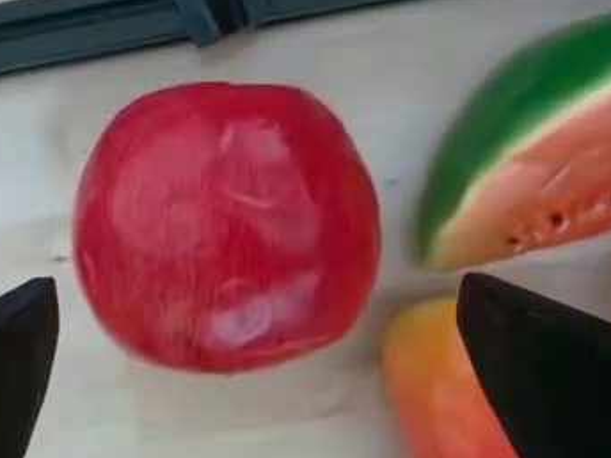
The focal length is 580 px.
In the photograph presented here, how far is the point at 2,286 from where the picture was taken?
0.194 m

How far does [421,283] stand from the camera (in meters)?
0.210

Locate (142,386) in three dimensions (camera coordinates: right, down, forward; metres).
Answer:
(-0.059, 0.057, 0.205)

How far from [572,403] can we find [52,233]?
16.6 cm

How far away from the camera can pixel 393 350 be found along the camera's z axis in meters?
0.192

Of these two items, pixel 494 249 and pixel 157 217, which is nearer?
pixel 157 217

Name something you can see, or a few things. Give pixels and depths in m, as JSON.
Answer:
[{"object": "red apple", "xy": [228, 224], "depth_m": 0.129}]

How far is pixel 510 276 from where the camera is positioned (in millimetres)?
213

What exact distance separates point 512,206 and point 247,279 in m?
0.094

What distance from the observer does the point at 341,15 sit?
0.630 feet

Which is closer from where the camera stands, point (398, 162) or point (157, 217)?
point (157, 217)

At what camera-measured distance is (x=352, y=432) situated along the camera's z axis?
0.708ft

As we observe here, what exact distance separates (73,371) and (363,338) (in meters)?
0.105

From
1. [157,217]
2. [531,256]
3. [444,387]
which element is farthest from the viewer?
[531,256]

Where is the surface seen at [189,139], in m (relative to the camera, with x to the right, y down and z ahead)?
(-0.027, -0.021, 0.129)

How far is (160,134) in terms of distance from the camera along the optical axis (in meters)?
0.130

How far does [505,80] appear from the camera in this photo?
19.1 centimetres

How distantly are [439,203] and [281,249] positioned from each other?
7.8 cm
